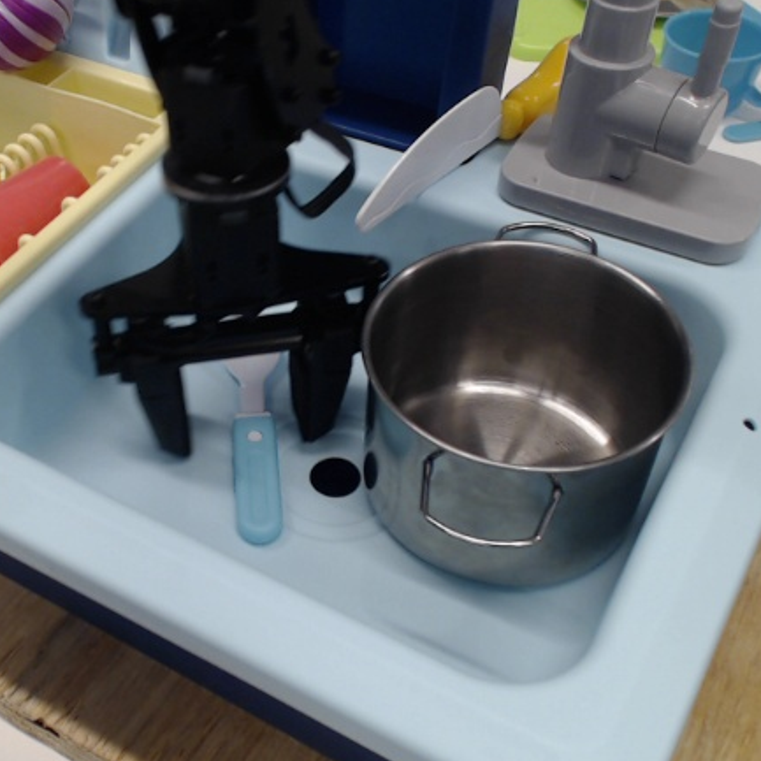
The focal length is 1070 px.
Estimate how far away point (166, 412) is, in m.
0.367
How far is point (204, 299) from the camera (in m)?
0.342
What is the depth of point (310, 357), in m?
0.369
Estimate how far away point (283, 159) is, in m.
0.323
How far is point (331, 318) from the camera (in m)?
0.358
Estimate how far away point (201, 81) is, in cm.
29.6
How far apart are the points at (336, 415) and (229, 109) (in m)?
0.126
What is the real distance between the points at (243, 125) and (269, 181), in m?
0.021
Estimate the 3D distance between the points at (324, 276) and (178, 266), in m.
0.050
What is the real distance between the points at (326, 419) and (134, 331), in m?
0.077
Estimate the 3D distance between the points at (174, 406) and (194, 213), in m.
0.075
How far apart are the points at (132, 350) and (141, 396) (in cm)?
1.8
